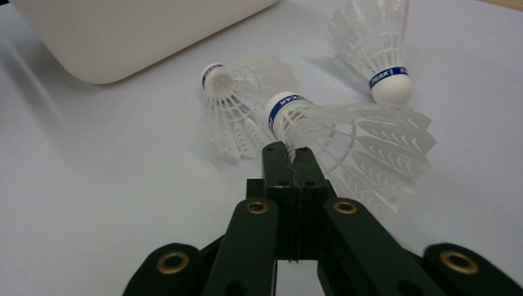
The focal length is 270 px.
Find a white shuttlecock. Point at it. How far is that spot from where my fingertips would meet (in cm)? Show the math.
Where the fingertips would meet: pixel (282, 163), depth ≈ 11.2 cm
White shuttlecock: pixel (368, 26), depth ≈ 18.7 cm
Ahead = object depth - fingertip depth = 18.7 - 11.2 = 7.5 cm
Right of the fingertips ≈ 6.6 cm
Down from the fingertips ≈ -9.2 cm
Straight-line distance = √(ahead² + right² + down²) = √(7.5² + 6.6² + (-9.2)²) = 13.6 cm
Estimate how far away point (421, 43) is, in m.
0.243
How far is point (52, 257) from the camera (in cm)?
14.0
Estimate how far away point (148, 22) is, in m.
0.212
